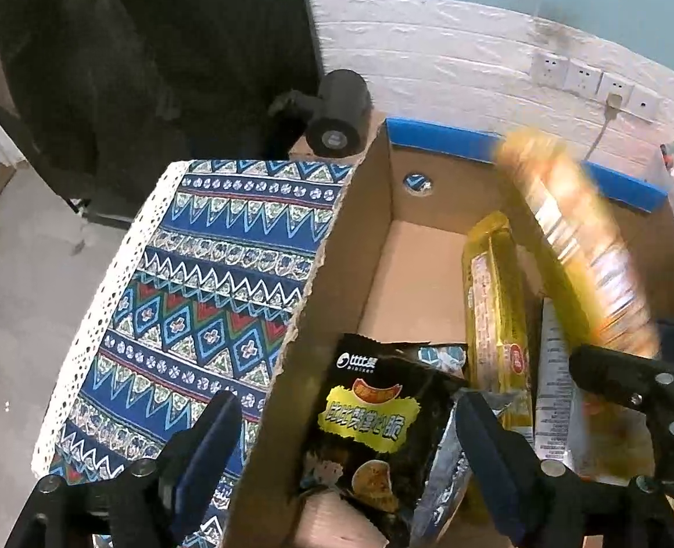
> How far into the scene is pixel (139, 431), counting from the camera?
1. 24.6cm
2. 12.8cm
1
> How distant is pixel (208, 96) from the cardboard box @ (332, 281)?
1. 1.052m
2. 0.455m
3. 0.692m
2
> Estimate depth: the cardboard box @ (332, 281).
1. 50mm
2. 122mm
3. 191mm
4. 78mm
3
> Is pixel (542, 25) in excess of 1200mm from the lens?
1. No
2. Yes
1
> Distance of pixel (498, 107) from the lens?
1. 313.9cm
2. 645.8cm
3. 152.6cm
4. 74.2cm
4
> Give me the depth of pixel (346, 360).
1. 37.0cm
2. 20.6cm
2
